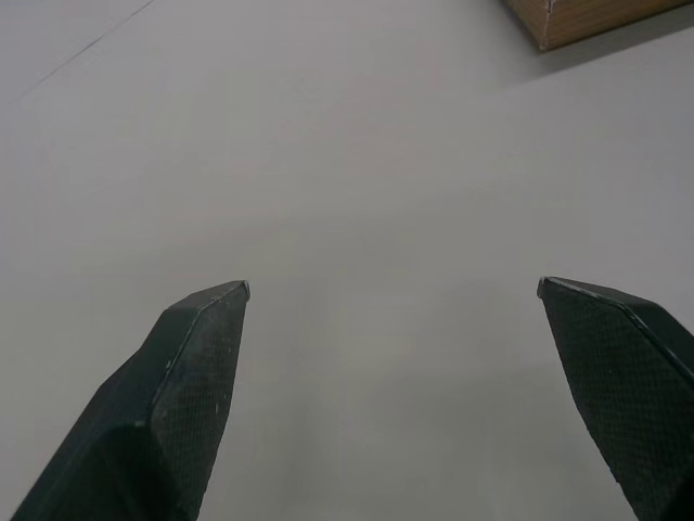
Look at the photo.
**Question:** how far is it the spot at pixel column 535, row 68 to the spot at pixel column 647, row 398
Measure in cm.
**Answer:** About 14.1 centimetres.

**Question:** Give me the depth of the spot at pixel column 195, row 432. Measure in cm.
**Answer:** About 6.7 centimetres.

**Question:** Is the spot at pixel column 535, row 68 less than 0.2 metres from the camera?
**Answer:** Yep.

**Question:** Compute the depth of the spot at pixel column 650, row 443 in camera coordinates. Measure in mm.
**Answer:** About 66 millimetres.

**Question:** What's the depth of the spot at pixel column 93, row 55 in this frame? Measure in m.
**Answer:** About 0.256 metres.

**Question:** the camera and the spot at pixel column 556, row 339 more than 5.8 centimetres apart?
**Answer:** Yep.

